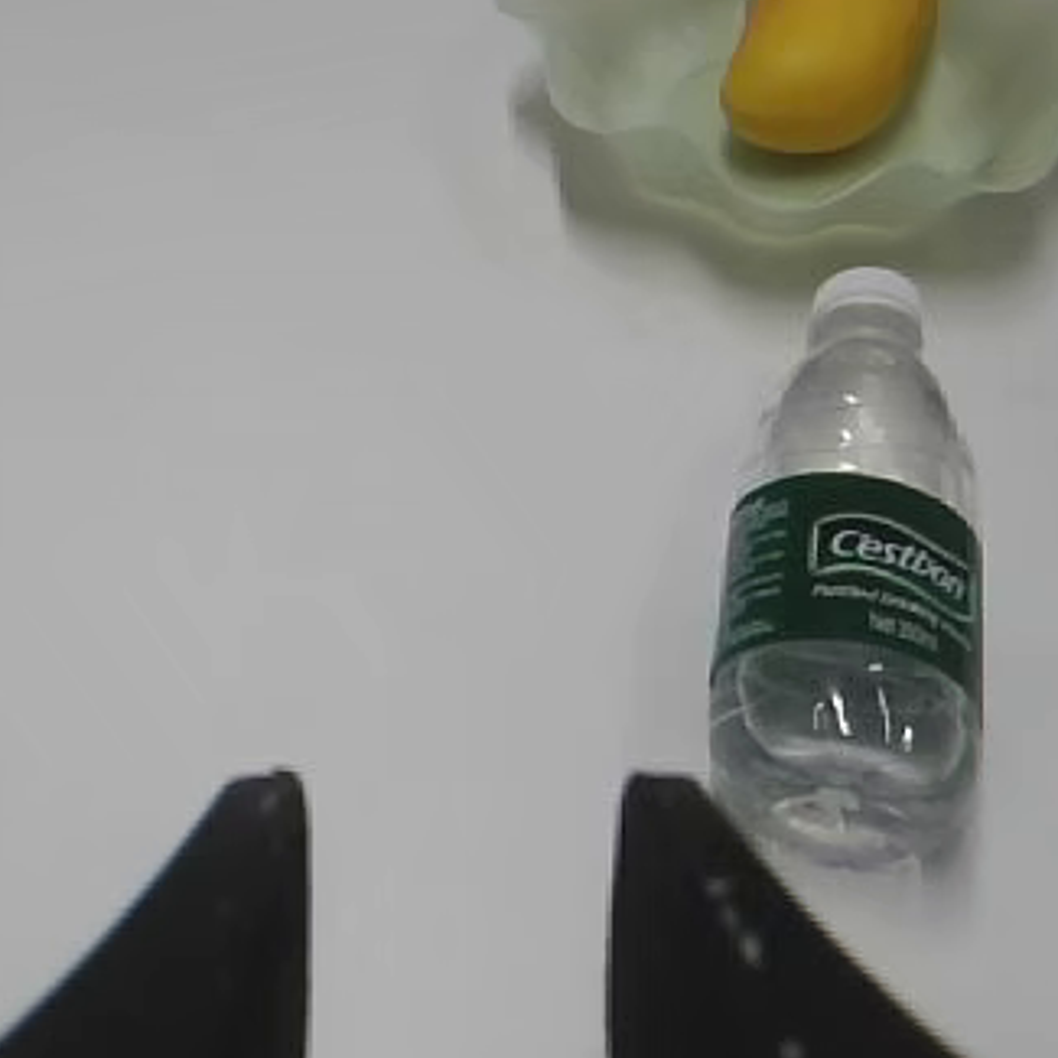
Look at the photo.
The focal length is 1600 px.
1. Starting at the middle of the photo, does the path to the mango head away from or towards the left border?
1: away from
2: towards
1
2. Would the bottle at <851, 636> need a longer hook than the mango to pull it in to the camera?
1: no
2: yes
1
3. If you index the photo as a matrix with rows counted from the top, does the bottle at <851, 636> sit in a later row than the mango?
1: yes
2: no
1
